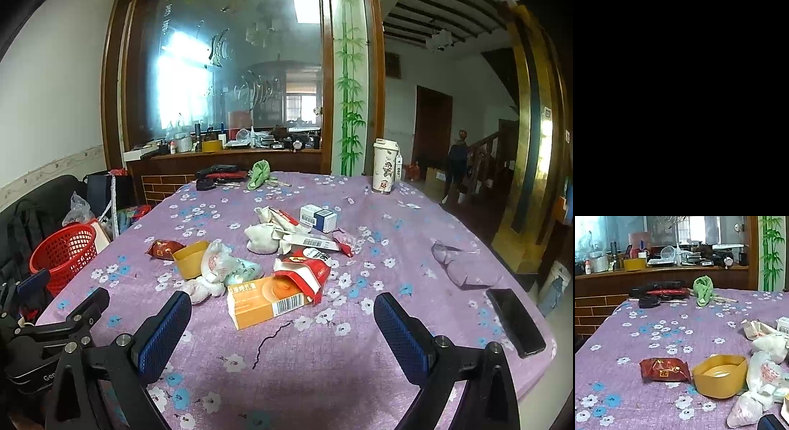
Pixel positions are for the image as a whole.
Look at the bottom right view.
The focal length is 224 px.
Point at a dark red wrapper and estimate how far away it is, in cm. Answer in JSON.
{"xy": [665, 370], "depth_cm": 31.5}
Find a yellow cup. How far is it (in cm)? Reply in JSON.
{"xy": [720, 375], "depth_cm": 28.6}
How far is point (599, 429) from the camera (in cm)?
24.6
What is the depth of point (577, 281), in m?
1.071
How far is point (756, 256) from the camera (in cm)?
92.5
